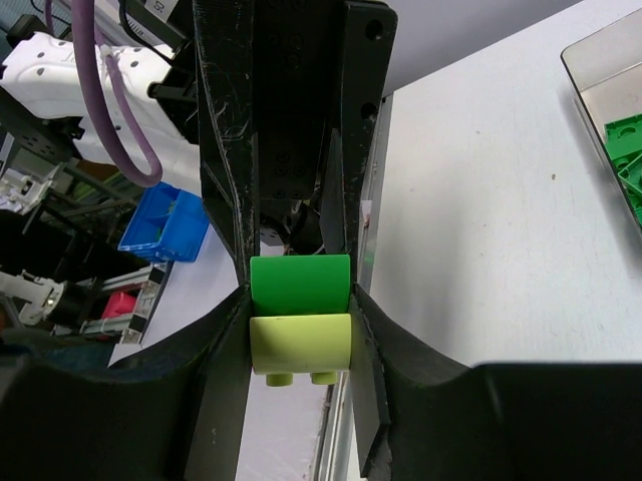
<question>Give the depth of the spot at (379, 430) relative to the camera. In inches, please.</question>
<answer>Approx. 2.7 in.</answer>
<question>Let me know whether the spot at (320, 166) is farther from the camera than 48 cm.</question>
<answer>No.</answer>
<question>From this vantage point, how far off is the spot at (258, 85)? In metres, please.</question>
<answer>Approx. 0.178 m.</answer>
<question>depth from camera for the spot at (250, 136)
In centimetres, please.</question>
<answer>Approx. 15.8 cm.</answer>
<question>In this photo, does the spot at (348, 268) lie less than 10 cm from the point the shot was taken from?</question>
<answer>No.</answer>
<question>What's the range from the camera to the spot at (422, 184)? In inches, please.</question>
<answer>Approx. 19.8 in.</answer>
